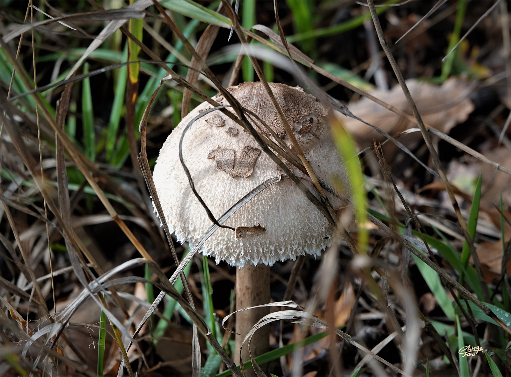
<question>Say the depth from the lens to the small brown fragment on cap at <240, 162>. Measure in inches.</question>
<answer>11.4</answer>
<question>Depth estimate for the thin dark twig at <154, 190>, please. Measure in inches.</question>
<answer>11.5</answer>
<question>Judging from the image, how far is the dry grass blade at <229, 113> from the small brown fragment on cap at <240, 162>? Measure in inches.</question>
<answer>1.1</answer>
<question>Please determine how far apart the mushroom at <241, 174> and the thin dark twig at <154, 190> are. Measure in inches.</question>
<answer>1.8</answer>
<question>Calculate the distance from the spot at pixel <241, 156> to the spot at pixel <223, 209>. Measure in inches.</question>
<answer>1.2</answer>
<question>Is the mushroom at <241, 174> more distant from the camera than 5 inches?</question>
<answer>yep</answer>
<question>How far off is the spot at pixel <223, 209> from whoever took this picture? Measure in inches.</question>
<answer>11.2</answer>
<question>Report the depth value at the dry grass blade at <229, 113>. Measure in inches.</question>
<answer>10.7</answer>
